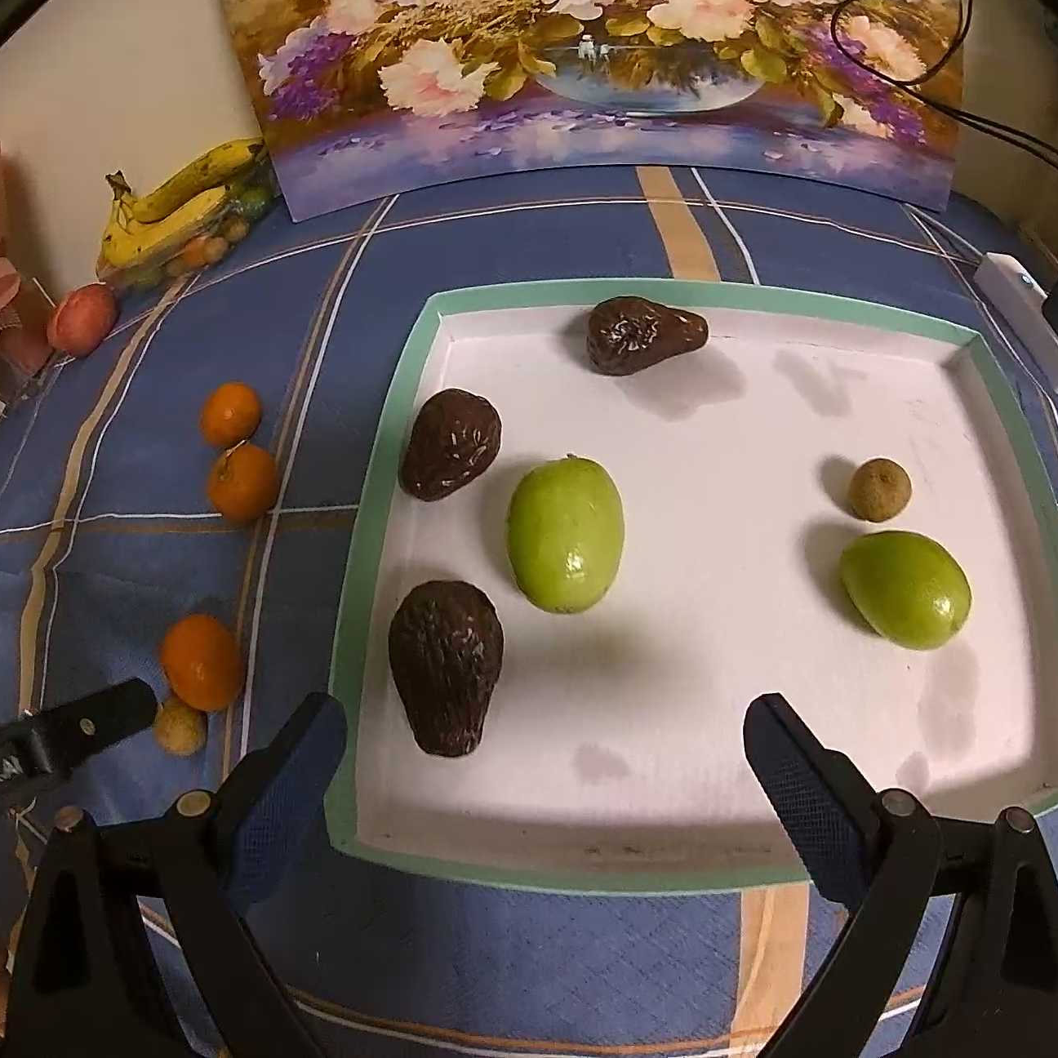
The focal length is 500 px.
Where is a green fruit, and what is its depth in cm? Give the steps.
Position in the image: (564, 514)
Edges: (565, 458), (565, 612)
Size in pixels = 612 - 458 = 154 px
True size ~ 4.9 cm
Distance from the camera = focal length * true size / size in pixels = 500 * 4.9 / 154 = 15.9 cm
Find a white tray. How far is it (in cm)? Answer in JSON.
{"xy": [609, 775], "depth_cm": 15.4}
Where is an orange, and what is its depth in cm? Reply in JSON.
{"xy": [201, 658], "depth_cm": 15.7}
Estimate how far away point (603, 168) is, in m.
0.30
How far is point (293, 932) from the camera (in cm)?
13.8
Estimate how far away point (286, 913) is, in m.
0.14
